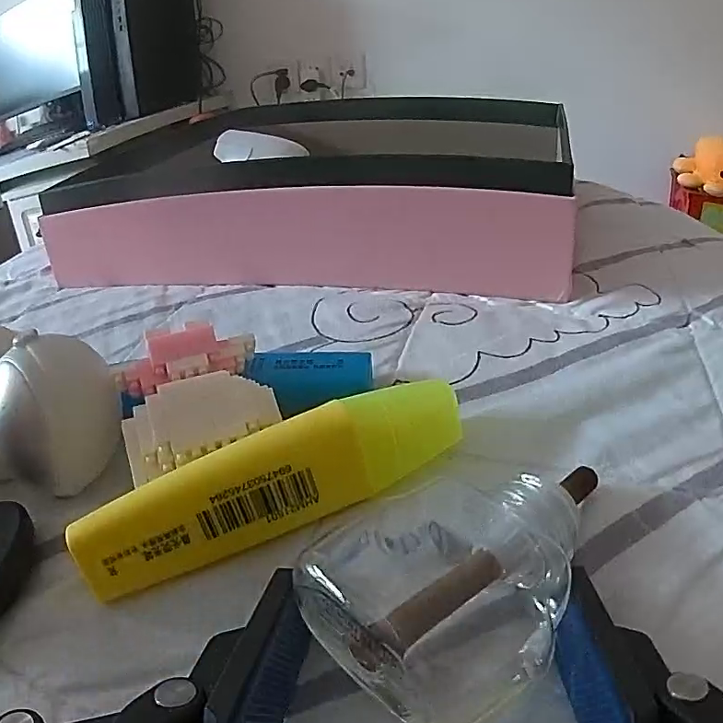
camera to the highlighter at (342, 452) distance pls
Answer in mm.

130 mm

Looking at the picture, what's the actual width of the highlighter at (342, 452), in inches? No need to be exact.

1 in

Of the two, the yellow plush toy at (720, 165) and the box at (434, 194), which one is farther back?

the yellow plush toy

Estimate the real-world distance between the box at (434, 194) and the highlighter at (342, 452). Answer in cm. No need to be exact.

13 cm

